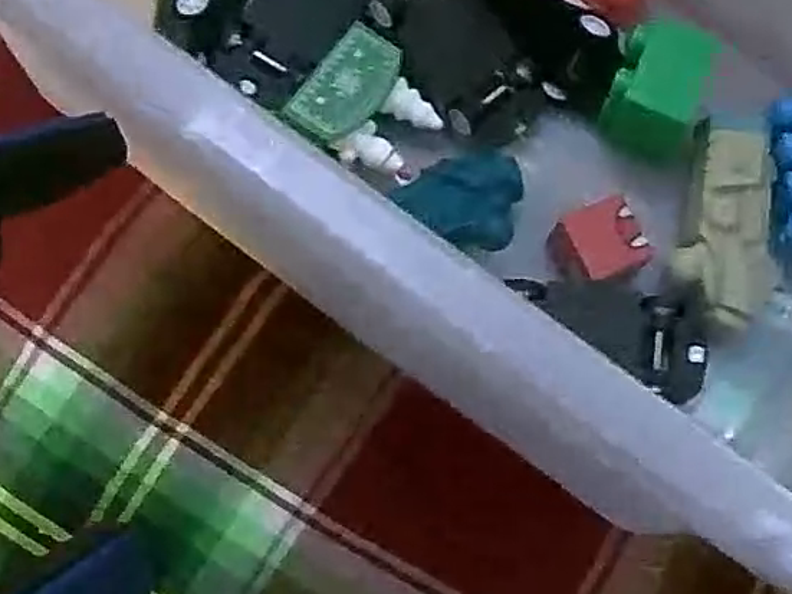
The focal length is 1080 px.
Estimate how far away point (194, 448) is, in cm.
26.2
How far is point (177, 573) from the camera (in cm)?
25.2
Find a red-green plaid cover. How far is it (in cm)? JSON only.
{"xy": [358, 495], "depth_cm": 26.4}
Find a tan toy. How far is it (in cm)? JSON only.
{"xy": [728, 210], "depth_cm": 28.6}
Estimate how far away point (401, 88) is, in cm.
28.8
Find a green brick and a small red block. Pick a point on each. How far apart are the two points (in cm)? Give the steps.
Green brick: at (660, 79), depth: about 28.5 cm
Small red block: at (601, 238), depth: about 27.9 cm
Offset in the image plane: about 4.6 cm
Depth offset = 28.5 - 27.9 = 0.6 cm
Total distance = sqrt(offset in the image plane^2 + depth offset^2) = sqrt(4.6^2 + 0.6^2) = 4.6 cm
